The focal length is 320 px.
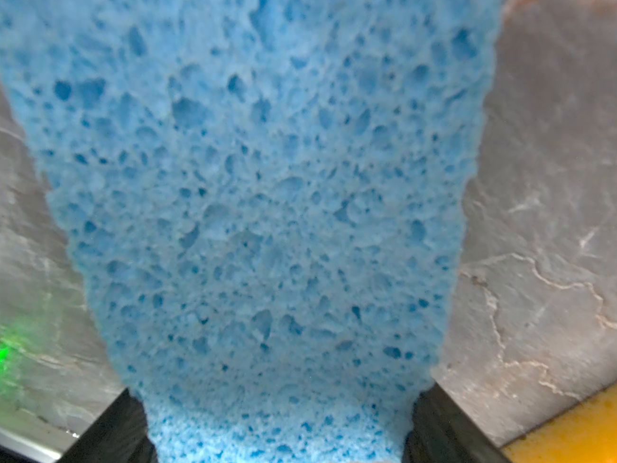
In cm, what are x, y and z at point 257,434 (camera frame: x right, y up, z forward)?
(-1.4, -4.8, 8.5)

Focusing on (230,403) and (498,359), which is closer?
(230,403)

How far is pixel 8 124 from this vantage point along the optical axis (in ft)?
0.195

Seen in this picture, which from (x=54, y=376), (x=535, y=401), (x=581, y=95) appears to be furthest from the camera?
(x=535, y=401)

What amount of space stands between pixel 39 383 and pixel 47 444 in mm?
27

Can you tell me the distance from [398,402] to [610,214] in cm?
6.7

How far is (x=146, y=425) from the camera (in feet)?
0.262

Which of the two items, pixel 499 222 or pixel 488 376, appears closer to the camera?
pixel 499 222

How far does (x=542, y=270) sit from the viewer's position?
0.297 ft

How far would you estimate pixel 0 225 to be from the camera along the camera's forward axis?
69 mm

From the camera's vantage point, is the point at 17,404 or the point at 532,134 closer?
the point at 532,134

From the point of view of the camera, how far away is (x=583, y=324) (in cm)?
10.1

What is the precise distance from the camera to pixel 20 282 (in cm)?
7.7

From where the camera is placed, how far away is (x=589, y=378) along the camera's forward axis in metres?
0.111

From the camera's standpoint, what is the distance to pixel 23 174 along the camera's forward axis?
65mm

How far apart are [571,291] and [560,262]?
11mm

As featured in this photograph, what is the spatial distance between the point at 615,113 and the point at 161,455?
0.131m

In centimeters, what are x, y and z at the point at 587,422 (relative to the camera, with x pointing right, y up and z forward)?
(8.4, -5.4, 11.1)

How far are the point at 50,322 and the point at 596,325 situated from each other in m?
0.153

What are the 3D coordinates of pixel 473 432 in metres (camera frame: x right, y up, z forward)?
(0.033, -0.038, 0.072)

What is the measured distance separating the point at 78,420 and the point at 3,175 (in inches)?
3.08

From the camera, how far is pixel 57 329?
85 mm

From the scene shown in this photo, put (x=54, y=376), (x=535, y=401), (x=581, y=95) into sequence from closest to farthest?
1. (x=581, y=95)
2. (x=54, y=376)
3. (x=535, y=401)
